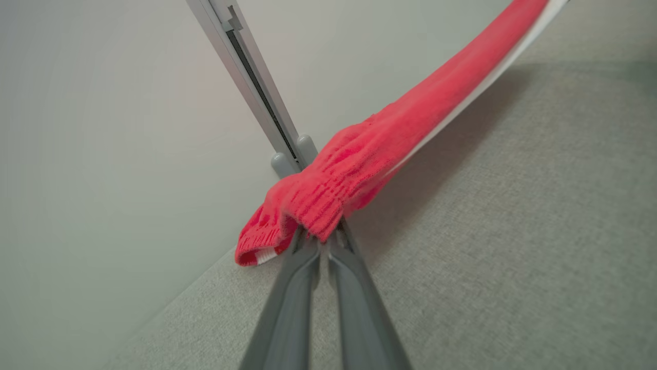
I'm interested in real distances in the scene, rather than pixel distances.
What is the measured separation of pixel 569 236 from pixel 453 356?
0.318 feet

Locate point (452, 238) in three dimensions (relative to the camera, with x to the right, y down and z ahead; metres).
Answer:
(0.079, 0.027, 0.162)

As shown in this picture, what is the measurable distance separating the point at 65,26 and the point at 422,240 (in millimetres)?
474

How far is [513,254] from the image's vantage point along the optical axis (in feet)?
0.470

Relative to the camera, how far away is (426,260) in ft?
0.516

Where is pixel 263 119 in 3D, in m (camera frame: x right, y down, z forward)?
(-0.122, -0.139, 0.460)

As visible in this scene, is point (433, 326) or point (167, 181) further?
point (167, 181)

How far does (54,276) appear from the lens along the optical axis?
381 mm

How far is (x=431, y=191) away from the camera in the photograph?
19.3 centimetres

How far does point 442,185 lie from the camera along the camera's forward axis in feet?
0.639

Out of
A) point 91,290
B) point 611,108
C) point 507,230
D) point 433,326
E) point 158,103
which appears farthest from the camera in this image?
point 91,290

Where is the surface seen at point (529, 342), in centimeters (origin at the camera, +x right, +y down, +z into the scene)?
(9.4, 6.9, 11.4)

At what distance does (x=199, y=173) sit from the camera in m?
0.428

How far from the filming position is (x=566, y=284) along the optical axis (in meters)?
0.125

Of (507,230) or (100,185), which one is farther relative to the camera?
(100,185)

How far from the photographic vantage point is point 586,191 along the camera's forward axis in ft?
0.501

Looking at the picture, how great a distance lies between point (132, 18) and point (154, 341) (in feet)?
1.322

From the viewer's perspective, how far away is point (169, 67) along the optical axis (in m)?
0.352

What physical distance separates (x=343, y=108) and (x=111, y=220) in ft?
1.603

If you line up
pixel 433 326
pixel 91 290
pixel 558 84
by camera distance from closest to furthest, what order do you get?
pixel 433 326, pixel 558 84, pixel 91 290

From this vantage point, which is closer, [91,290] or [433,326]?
[433,326]

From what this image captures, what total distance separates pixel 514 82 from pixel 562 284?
222 mm

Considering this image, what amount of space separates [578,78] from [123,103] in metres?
0.550
